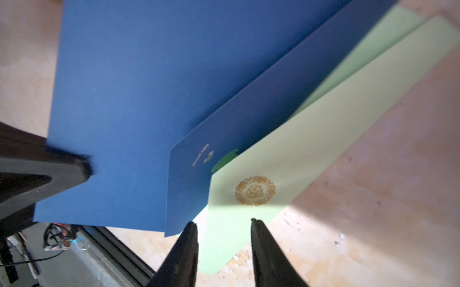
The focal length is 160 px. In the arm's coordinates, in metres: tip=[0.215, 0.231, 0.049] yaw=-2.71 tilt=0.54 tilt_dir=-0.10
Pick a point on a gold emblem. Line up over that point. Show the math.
Gold emblem: pixel (254, 192)
Where the gripper would land: (242, 204)
Offset right in the picture ≈ 0.009 m
Offset up in the picture ≈ 0.010 m
Picture right, in the arm's axes = (cos(yaw), sin(yaw)) = (cos(-2.71), sin(-2.71)) = (-0.908, -0.418)
Picture up, in the arm's axes = (-sin(yaw), cos(yaw)) = (0.418, -0.908)
Move = offset right · picture right + offset up · picture up = 0.009 · (-0.908, -0.418) + 0.010 · (0.418, -0.908) = (-0.004, -0.013) m
Target = tip + move = (0.215, 0.231) + (-0.004, -0.013) = (0.211, 0.218) m
Distance to move = √((-0.004)² + (-0.013)²) = 0.014 m
Lined up to begin with (within 0.02 m)? 0.014 < 0.02, so yes
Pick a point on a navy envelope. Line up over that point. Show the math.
Navy envelope: pixel (155, 62)
Where the gripper would land: (242, 204)
Offset right in the picture ≈ -0.029 m
Offset up in the picture ≈ 0.086 m
Picture right, in the arm's axes = (cos(yaw), sin(yaw)) = (cos(-2.71), sin(-2.71)) = (-0.908, -0.418)
Picture up, in the arm's axes = (-sin(yaw), cos(yaw)) = (0.418, -0.908)
Move = offset right · picture right + offset up · picture up = -0.029 · (-0.908, -0.418) + 0.086 · (0.418, -0.908) = (0.062, -0.066) m
Target = tip + move = (0.215, 0.231) + (0.062, -0.066) = (0.277, 0.165) m
Distance to move = √(0.062² + (-0.066)²) = 0.091 m
Lined up to begin with (within 0.02 m)? 0.091 ≥ 0.02, so no
